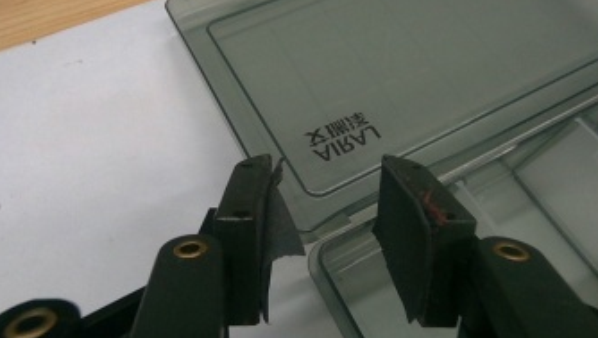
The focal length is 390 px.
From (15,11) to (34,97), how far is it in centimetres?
9.1

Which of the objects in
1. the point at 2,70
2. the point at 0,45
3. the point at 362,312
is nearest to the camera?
the point at 362,312

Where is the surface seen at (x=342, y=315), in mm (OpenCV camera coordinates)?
(15, 51, 135)

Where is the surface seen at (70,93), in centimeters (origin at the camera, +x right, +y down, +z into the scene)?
(-10.8, -3.6, 18.0)

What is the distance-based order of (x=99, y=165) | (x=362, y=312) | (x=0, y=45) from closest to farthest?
1. (x=362, y=312)
2. (x=99, y=165)
3. (x=0, y=45)

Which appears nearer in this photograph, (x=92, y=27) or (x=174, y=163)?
(x=174, y=163)

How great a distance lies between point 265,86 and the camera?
18.2 centimetres

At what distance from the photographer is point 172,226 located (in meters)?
0.154

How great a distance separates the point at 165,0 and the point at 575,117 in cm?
19.4

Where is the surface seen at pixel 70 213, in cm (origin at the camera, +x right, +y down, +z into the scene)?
(-9.3, 1.8, 15.6)

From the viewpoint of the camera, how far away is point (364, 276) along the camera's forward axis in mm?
147

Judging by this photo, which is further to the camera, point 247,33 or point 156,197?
point 247,33

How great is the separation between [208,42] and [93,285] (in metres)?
0.122

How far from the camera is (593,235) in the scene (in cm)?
14.2

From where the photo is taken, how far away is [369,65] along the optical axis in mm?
186

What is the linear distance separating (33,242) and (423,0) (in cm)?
21.4

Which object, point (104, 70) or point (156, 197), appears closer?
point (156, 197)

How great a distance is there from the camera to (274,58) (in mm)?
190

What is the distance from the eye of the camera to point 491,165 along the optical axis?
6.45 inches

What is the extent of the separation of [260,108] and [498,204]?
10.8cm

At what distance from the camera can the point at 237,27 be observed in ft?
0.649

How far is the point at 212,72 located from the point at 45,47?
0.088m

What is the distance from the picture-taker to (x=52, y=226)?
6.03 inches
